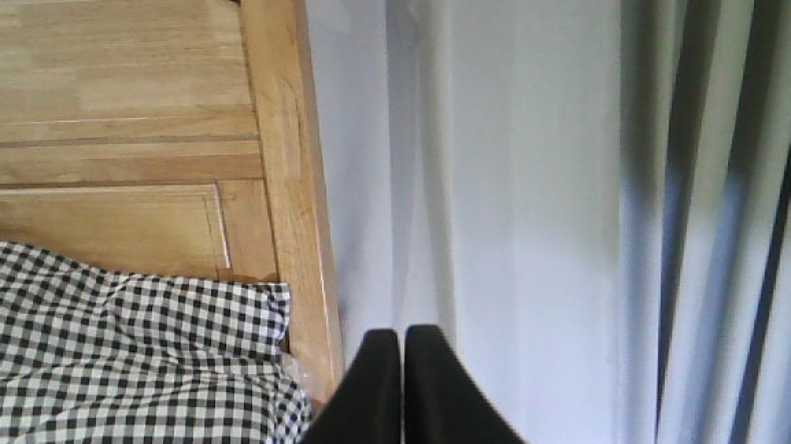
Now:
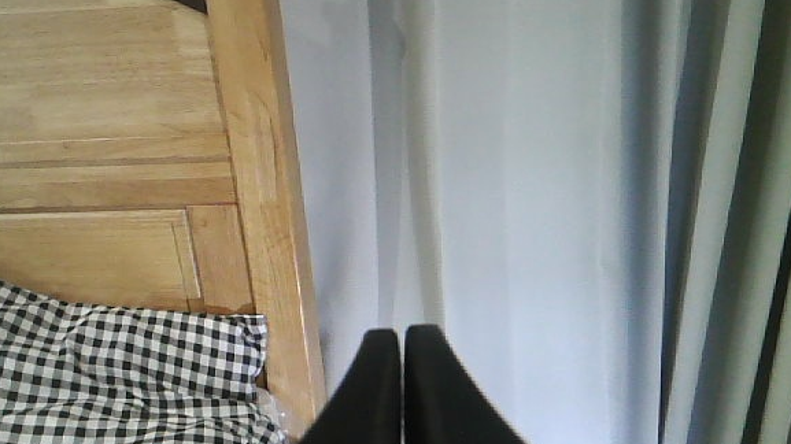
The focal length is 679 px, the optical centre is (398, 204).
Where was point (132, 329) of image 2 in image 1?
[167, 294]
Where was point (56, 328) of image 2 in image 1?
[97, 293]
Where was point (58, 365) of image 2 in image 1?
[100, 325]
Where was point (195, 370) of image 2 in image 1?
[224, 332]
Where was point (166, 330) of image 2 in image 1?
[198, 296]
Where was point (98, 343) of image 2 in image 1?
[135, 306]
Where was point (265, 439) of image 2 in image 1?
[289, 395]
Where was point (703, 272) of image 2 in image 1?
[699, 249]
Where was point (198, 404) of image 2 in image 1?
[227, 363]
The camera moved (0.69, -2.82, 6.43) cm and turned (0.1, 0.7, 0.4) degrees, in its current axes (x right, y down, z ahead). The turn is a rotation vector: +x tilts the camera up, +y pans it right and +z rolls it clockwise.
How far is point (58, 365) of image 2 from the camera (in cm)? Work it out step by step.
Same point in image 1: (100, 325)
Lens distortion: small
Corrected for the turn = (100, 325) rotated by (-0.1, -0.7, -0.4) degrees = (91, 329)
Shift in y = 329 − 365 = -36 px
Pixels from centre = 329 − 204 = 125 px
Depth = (focal length × move down − pixels from centre × move ahead) ÷ shift = (679 × (-2.82) − 125 × 6.43) ÷ (-36) = (-1914.78 − 803.75) ÷ (-36) = -2718.53 ÷ (-36) = 75.5 cm
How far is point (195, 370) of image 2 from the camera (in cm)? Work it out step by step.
Same point in image 1: (224, 332)
Lens distortion: small
Corrected for the turn = (224, 332) rotated by (-0.1, -0.7, -0.4) degrees = (216, 335)
Shift in y = 335 − 370 = -35 px
Pixels from centre = 335 − 204 = 131 px
Depth = (focal length × move down − pixels from centre × move ahead) ÷ shift = (679 × (-2.82) − 131 × 6.43) ÷ (-35) = (-1914.78 − 842.33) ÷ (-35) = -2757.11 ÷ (-35) = 78.8 cm
